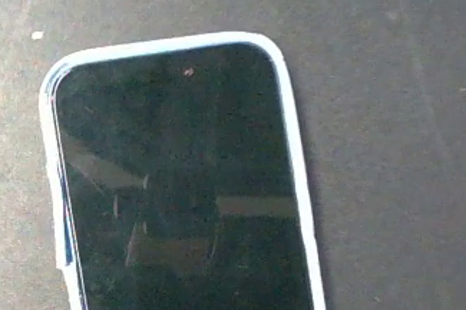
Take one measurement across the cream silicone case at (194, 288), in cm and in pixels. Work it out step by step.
Actual size ≈ 7.8 cm
Edge pixels: (70, 307), (319, 270)
Size in the image = √((319 - 70)² + (307 - 270)²) = 252 px
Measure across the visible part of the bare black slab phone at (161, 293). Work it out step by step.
Actual size ≈ 7.8 cm
Edge pixels: (71, 307), (318, 270)
Size in the image = √((318 - 71)² + (307 - 270)²) = 250 px
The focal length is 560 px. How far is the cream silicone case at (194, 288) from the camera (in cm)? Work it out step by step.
Distance from the camera = focal length × actual size / size in the image = 560 × 7.8 / 252 = 17.3 cm
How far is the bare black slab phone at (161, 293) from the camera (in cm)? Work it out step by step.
Distance from the camera = focal length × actual size / size in the image = 560 × 7.8 / 250 = 17.5 cm
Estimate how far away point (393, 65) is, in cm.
19.1
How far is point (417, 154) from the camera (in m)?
0.19
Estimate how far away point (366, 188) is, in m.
0.19
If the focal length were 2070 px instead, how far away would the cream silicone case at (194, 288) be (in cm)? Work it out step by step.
Distance from the camera = focal length × actual size / size in the image = 2070 × 7.8 / 252 = 64.1 cm
